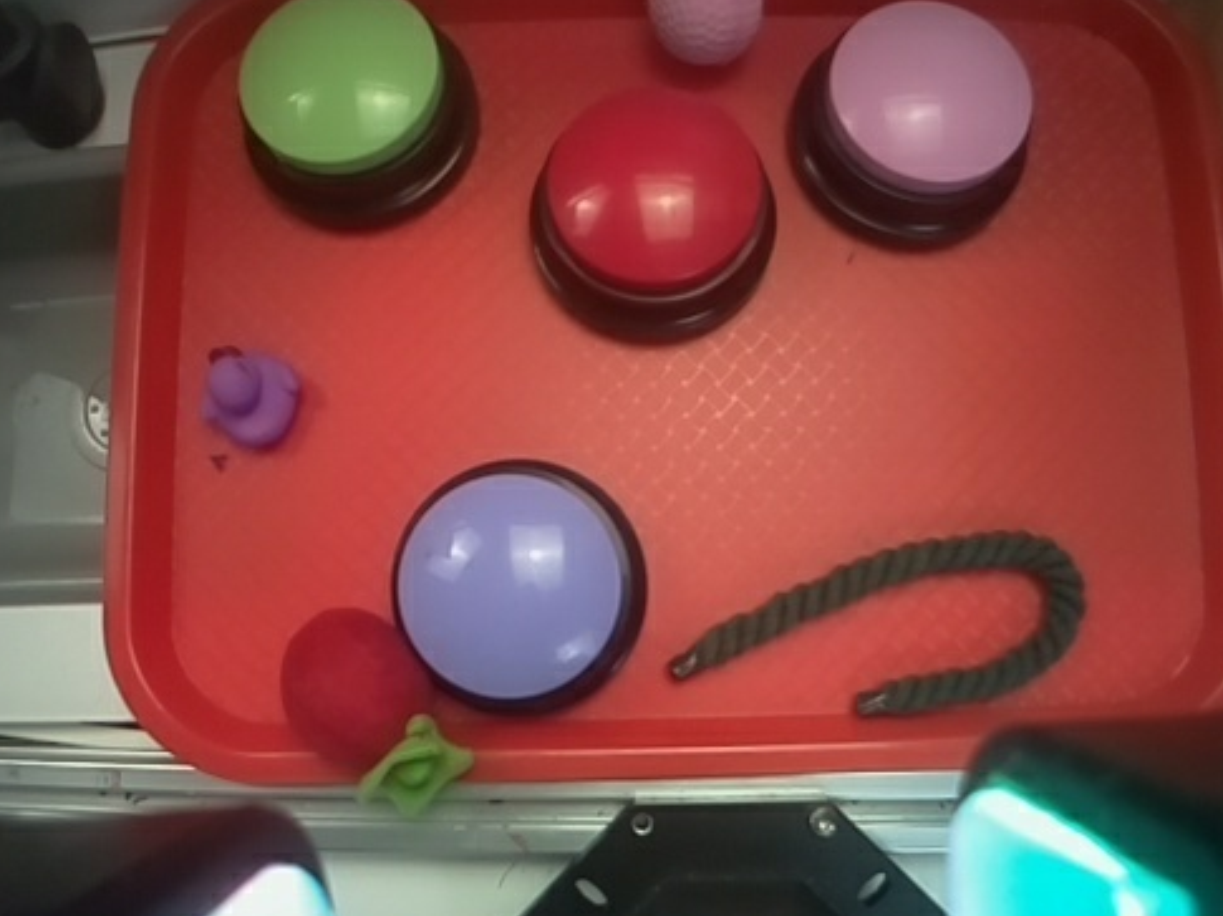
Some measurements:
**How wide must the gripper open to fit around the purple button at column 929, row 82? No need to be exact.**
7 cm

